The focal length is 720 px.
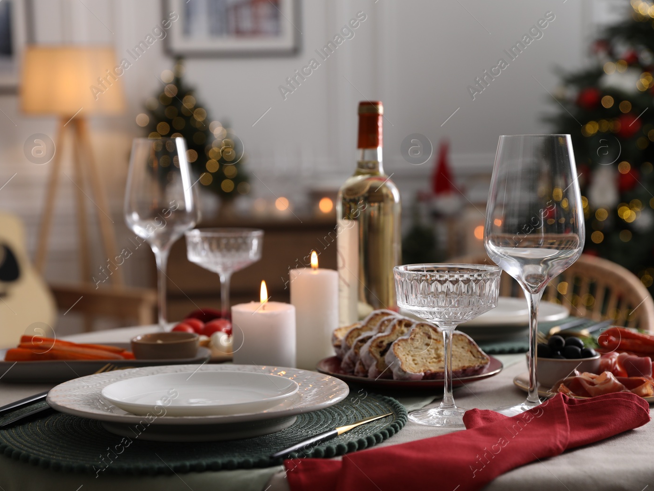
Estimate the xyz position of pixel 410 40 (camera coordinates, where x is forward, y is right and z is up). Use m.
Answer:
(3.92, 0.46, 1.12)

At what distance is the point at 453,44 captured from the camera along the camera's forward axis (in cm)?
393

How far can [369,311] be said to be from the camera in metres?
1.16

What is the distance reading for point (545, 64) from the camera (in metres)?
3.99

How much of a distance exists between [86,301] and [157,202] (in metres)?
1.47

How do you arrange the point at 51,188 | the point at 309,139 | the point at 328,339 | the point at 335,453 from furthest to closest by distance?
the point at 309,139
the point at 51,188
the point at 328,339
the point at 335,453

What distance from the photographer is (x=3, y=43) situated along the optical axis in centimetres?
356

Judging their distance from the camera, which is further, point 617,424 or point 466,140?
point 466,140

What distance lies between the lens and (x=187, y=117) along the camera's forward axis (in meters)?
3.45

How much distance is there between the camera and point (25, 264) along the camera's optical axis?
2.83m

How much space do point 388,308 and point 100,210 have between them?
2433 millimetres

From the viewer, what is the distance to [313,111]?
3.88m

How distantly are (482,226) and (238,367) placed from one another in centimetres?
261

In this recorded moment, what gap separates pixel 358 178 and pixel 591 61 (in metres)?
3.04

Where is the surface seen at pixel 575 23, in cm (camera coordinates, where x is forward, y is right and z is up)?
(399, 138, 123)

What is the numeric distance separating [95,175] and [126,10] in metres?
1.01

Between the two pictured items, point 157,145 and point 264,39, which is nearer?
point 157,145

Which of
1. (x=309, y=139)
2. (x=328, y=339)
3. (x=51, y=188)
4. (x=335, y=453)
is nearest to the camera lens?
(x=335, y=453)

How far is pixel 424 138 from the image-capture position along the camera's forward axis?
13.0ft

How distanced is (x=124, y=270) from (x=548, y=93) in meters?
2.51

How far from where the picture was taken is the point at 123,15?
370cm

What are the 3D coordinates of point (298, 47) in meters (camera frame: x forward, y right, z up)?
(3.83, -0.15, 1.06)

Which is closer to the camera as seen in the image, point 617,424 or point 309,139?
point 617,424
